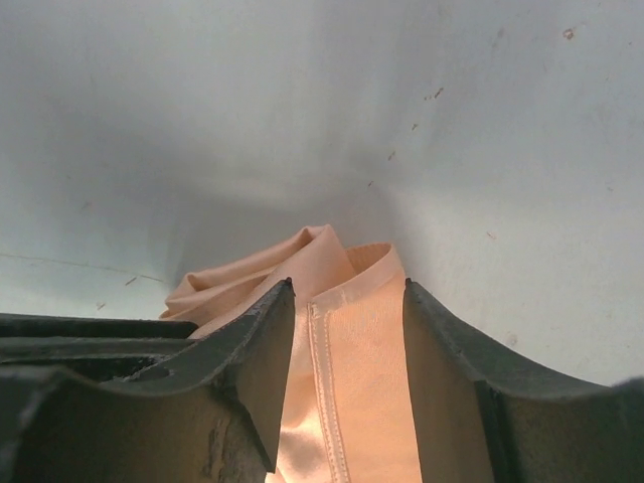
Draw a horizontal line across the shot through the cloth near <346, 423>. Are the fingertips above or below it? above
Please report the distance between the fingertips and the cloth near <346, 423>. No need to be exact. 8 cm
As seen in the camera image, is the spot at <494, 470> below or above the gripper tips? below
